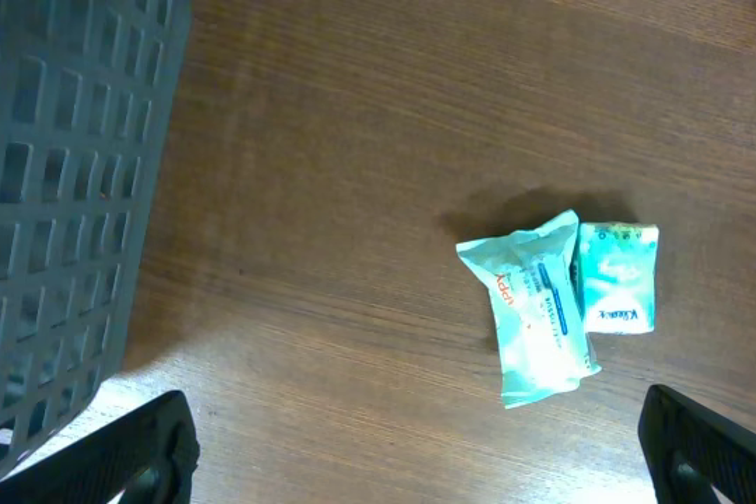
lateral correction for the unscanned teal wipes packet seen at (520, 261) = right
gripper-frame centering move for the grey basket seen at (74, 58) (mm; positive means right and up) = -170, 61
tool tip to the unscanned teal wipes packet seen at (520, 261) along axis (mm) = 206
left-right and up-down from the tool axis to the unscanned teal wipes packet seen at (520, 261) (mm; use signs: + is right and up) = 68, -69
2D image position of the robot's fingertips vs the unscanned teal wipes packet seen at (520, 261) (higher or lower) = lower
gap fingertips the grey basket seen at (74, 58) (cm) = 25
